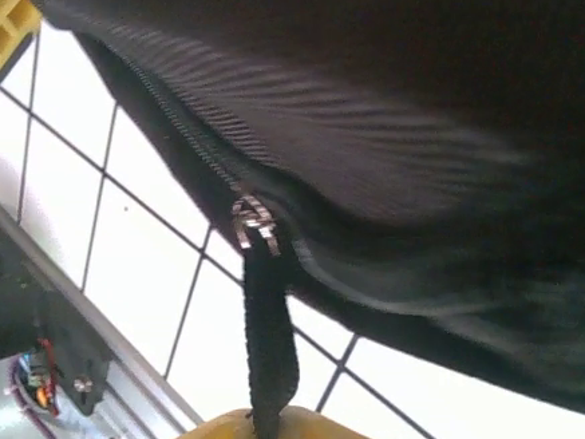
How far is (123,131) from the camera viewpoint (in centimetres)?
32.1

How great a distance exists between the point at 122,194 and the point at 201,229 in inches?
2.89

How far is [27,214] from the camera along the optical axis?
1.361ft

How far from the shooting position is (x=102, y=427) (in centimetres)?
39.4

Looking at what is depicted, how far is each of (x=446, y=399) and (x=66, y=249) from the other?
29.2 centimetres

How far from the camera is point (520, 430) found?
0.661 feet

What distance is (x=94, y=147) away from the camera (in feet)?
1.124

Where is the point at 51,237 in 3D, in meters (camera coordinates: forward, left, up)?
(0.397, 0.187, -0.014)

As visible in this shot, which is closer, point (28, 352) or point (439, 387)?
point (439, 387)

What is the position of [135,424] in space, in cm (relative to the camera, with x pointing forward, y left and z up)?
(36.3, 11.1, -14.6)

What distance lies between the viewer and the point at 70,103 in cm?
35.2

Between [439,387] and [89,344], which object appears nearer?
[439,387]

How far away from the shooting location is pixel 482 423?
21.0 cm

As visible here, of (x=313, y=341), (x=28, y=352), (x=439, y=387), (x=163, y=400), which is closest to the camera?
(x=439, y=387)

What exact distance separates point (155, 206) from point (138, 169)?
2.6cm

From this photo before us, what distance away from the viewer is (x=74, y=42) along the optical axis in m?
0.337

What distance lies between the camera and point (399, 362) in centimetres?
22.9

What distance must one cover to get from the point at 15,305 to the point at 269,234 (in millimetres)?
358

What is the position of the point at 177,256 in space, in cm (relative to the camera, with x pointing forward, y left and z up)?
(30.8, 6.8, -2.2)

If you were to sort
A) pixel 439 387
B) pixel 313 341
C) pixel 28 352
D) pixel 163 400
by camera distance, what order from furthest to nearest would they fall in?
pixel 28 352, pixel 163 400, pixel 313 341, pixel 439 387

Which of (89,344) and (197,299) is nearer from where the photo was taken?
(197,299)

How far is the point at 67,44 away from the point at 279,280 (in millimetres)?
308

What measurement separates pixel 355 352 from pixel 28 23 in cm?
19.0
